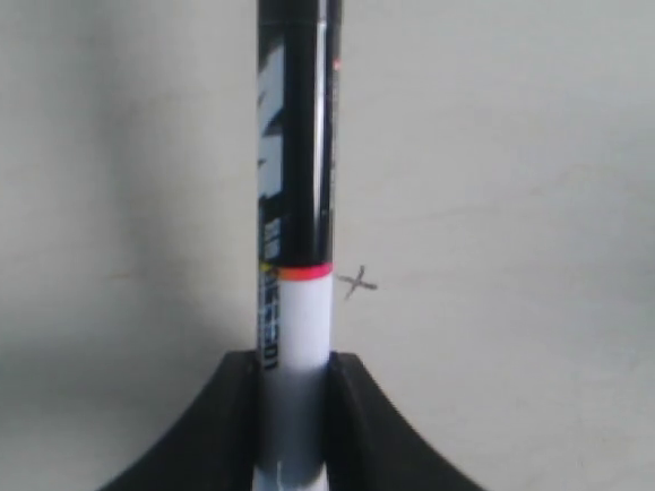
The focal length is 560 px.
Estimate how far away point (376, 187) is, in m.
0.127
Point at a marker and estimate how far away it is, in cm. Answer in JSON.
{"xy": [299, 31], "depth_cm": 8.3}
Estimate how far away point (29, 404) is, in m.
0.132
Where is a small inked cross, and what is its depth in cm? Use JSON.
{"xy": [356, 282], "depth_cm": 13.0}
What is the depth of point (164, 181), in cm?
12.5
